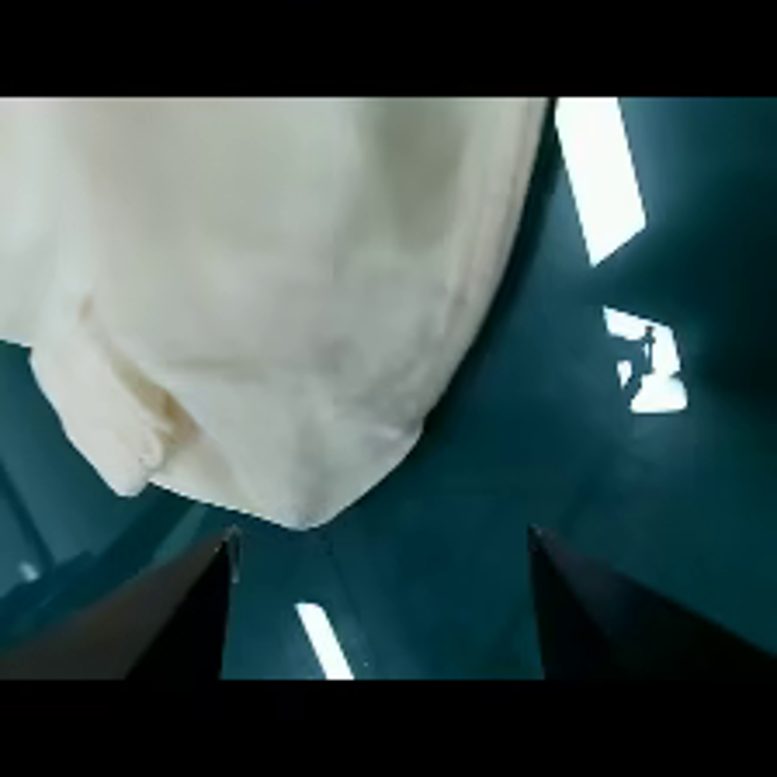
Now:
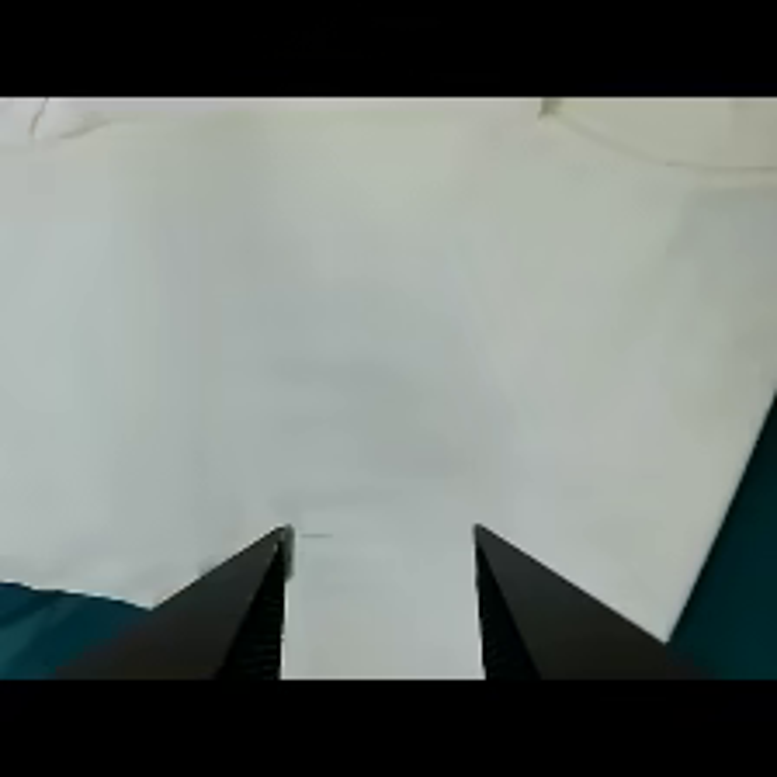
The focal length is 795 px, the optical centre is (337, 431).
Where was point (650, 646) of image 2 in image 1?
on the gripper
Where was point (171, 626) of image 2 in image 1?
on the gripper
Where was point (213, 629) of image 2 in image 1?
on the gripper
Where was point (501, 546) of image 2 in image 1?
on the gripper
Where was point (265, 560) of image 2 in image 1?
on the gripper
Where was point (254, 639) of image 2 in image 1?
on the gripper
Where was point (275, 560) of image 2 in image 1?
on the gripper
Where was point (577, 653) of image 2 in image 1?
on the gripper
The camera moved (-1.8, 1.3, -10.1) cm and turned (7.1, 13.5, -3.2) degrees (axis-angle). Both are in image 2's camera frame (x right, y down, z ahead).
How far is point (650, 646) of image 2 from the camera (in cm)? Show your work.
Same point in image 1: it moves with the camera, so can't triangulate
Depth by eye ≈ 10.9 cm
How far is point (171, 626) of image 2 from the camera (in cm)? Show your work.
Same point in image 1: it moves with the camera, so can't triangulate
Depth by eye ≈ 11.9 cm
